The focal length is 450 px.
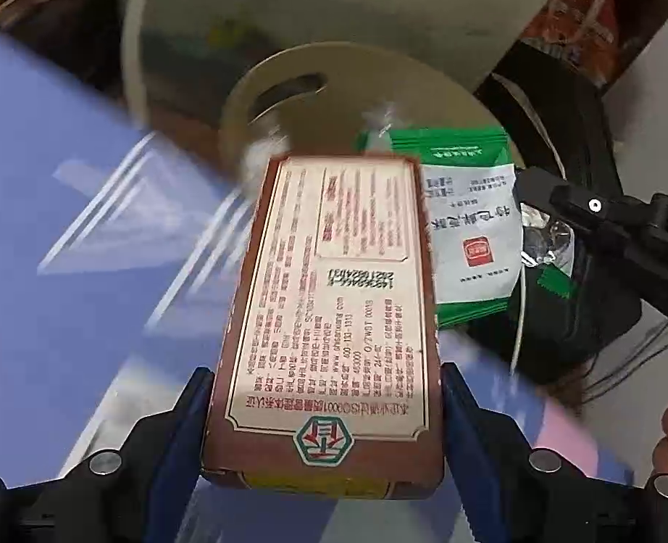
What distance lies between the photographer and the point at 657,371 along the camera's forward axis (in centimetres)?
66.8

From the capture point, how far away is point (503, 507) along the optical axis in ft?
0.213

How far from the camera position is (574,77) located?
31.30 inches

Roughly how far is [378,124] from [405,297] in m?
0.270

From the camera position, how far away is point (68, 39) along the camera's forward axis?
0.361 m

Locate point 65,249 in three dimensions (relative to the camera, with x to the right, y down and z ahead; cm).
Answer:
(-12.1, -1.0, 17.4)

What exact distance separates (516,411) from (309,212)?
0.433ft

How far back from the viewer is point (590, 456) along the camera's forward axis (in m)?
0.187

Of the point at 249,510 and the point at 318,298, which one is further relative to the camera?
the point at 249,510

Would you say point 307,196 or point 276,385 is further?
point 307,196

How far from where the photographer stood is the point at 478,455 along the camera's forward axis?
0.261 ft

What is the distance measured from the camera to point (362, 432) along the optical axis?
0.097m

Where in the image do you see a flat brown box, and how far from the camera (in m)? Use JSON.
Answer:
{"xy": [339, 304], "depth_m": 0.116}

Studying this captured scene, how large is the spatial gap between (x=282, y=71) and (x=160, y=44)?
0.206 metres

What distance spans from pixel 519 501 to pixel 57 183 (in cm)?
22.8

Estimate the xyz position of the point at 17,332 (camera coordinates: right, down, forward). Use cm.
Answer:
(-13.1, 2.5, 15.0)

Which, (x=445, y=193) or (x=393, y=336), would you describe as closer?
(x=393, y=336)

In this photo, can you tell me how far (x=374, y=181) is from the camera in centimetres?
14.2
